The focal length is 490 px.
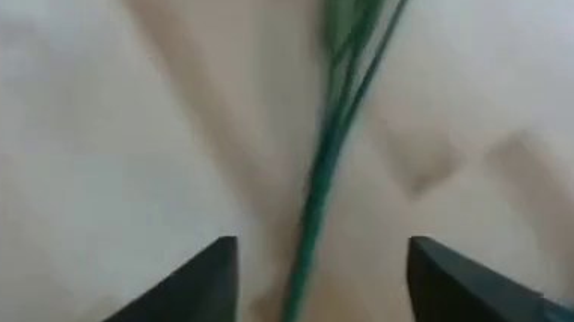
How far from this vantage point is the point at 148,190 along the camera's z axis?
147 millimetres

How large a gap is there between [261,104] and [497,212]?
0.081 metres

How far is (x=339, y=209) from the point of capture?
0.148 m

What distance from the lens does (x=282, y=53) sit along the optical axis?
0.516 ft

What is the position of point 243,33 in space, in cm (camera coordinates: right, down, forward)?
(-1.4, -4.1, 15.8)

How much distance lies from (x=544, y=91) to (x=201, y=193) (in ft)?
0.376

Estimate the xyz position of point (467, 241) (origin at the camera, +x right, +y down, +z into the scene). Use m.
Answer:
(0.055, 0.025, 0.147)

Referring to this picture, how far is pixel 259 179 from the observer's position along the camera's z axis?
0.488 ft

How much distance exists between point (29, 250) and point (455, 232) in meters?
0.127

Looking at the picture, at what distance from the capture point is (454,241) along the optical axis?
0.147 m

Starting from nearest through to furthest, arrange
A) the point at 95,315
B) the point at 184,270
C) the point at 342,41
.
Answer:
1. the point at 184,270
2. the point at 95,315
3. the point at 342,41

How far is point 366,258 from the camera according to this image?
0.145m

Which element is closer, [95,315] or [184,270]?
[184,270]

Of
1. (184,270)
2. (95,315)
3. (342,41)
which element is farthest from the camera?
(342,41)

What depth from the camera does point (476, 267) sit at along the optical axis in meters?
0.088

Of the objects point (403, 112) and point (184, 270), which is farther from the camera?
point (403, 112)

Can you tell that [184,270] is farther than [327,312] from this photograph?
No

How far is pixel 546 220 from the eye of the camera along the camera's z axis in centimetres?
15.0

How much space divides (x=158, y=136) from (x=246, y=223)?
0.124 feet

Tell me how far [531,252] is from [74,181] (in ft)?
0.459

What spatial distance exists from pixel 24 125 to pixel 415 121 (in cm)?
12.0

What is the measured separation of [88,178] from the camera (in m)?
0.147

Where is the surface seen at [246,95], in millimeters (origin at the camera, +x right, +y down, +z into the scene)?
(-13, -20, 154)
